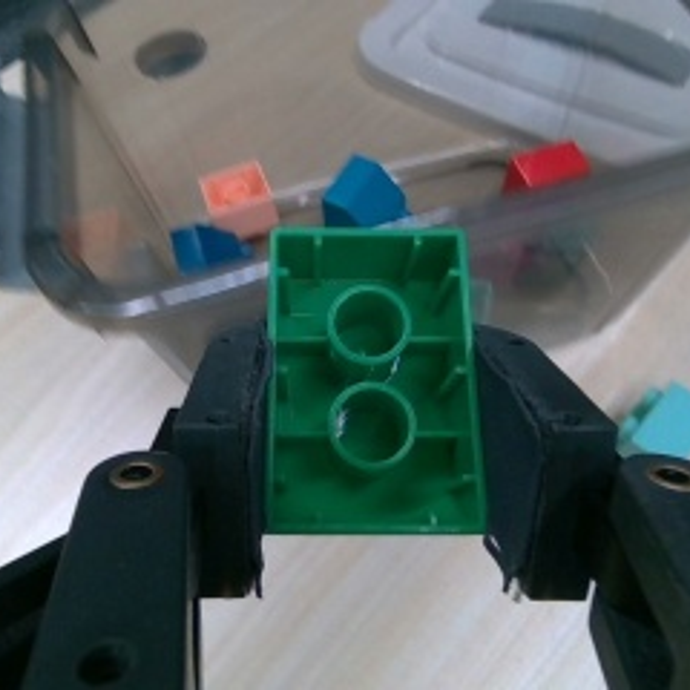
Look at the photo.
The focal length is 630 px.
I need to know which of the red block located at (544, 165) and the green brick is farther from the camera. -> the red block
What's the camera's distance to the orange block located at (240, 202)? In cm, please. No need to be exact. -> 30 centimetres
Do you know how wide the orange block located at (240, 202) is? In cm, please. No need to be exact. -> 3 centimetres
